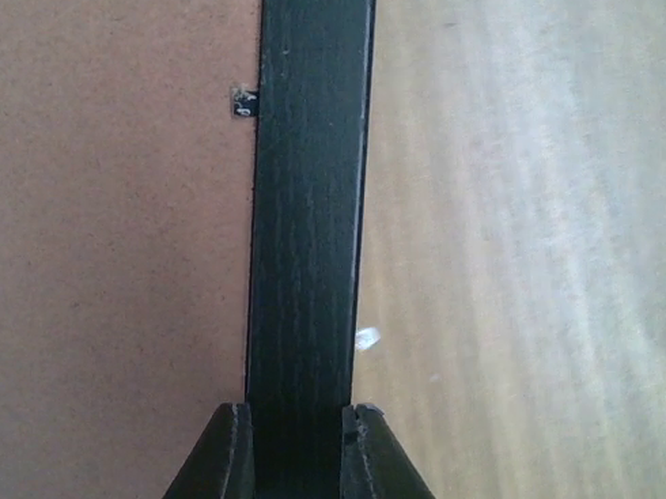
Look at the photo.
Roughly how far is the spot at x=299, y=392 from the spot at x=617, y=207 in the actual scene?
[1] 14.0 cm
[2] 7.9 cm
2
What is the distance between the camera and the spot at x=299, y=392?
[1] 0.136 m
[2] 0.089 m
2
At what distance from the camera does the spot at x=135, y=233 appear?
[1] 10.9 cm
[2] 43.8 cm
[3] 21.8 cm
1
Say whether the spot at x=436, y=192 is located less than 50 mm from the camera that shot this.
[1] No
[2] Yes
1
